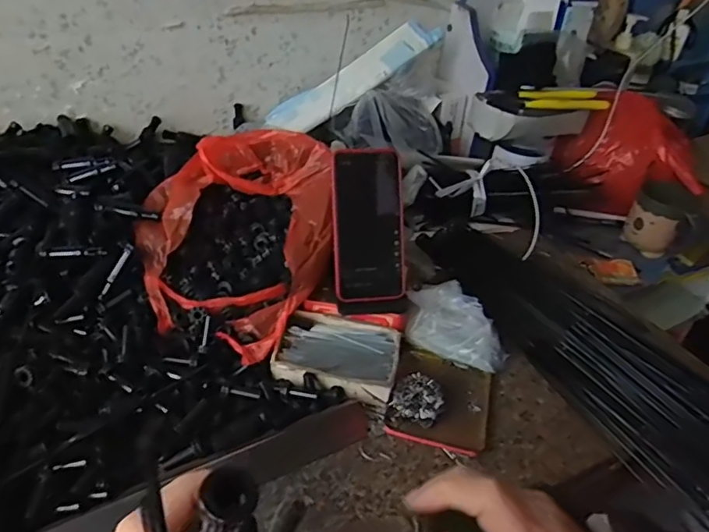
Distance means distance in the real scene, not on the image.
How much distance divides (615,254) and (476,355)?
44.8 centimetres

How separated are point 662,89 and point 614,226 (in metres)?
0.47

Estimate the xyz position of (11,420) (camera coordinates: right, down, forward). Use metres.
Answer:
(-0.294, 0.132, 0.487)

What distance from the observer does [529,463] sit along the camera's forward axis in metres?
0.56

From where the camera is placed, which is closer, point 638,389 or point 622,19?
point 638,389

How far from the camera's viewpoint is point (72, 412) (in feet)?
1.69

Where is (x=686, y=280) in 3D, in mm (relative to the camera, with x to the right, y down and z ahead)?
(668, 29, 1146)

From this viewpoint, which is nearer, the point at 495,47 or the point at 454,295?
the point at 454,295

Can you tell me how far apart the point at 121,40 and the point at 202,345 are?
453mm

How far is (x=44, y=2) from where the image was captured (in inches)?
27.33

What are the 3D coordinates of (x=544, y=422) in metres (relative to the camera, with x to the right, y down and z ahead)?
(0.201, 0.166, 0.604)

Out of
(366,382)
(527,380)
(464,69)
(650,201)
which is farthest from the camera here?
(464,69)

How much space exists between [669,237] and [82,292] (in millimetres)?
877

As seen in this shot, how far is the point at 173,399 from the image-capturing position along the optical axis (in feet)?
1.77

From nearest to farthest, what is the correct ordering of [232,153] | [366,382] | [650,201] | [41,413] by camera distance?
[41,413]
[366,382]
[232,153]
[650,201]

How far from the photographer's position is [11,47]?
2.298ft

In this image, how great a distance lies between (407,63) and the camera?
35.95 inches

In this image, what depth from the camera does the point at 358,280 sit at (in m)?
0.63

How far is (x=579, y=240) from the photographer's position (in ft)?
3.16

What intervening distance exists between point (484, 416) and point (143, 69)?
0.64m

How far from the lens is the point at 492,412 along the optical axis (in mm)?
609

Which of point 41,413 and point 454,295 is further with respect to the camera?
point 454,295

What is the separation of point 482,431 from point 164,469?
1.011ft
